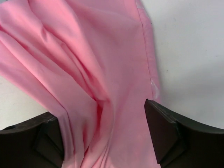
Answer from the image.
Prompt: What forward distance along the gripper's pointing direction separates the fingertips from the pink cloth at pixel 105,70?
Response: 8.4 centimetres

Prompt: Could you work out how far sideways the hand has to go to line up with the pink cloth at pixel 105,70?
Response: left: 0.7 centimetres

